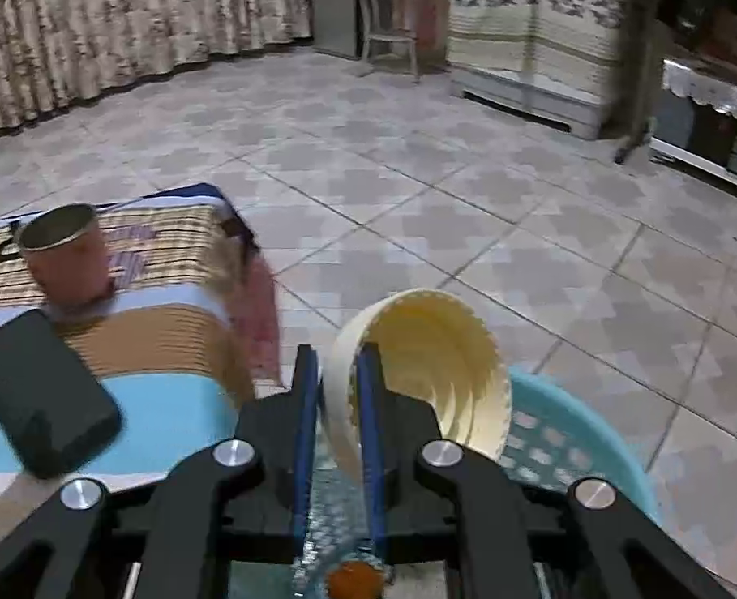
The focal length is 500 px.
Which sits further from the lens, the metal cup near 66,255 or the black case near 45,401?
Answer:
The metal cup, I'd say.
Which sits further from the lens, the cream bowl near 439,369 or the orange peel near 355,584?
Answer:
The orange peel, I'd say.
Which sits further from the lens, the blue perforated basket near 576,450 or the point at 292,310?
Answer:
The point at 292,310, I'd say.
Which sits further from the lens, the point at 455,382 or the point at 282,478?
Answer:
The point at 455,382, I'd say.
Which sits further from the lens, the point at 713,369 or the point at 27,478?
Answer:
The point at 713,369, I'd say.
Which sits further from the lens, the point at 426,113 or the point at 703,105?
Answer:
The point at 426,113, I'd say.
How far are the blue perforated basket near 576,450 and the black case near 45,401 from each other (m)?
Answer:
Straight line: 0.349 m.
